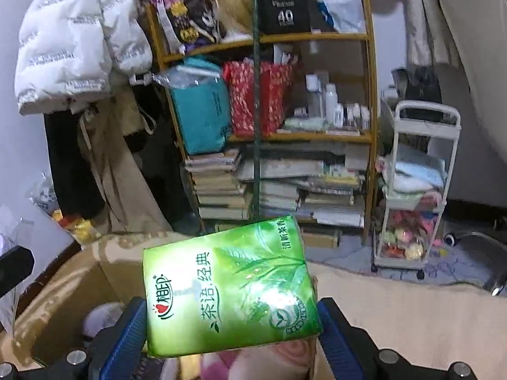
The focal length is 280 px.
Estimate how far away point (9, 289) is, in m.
0.109
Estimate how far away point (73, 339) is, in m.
0.243
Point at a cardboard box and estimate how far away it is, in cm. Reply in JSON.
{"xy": [105, 282], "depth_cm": 30.1}
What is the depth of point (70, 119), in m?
0.791
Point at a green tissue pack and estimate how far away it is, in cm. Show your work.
Pixel: (234, 288)
Endpoints: (216, 233), (235, 348)
Size in pixels = √((235 - 216)² + (348 - 233)²) = 117 px
True size ≈ 4.8 cm
Distance = focal length × true size / size in pixels = 280 × 4.8 / 117 = 11.5 cm
